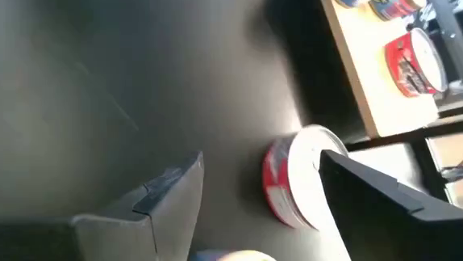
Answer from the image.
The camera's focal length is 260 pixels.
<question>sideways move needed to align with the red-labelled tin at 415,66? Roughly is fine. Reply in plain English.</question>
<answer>Should be 19 cm to the right.</answer>
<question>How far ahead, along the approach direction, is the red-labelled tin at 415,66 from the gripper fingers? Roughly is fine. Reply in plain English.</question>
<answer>The red-labelled tin at 415,66 is 21 cm ahead.</answer>
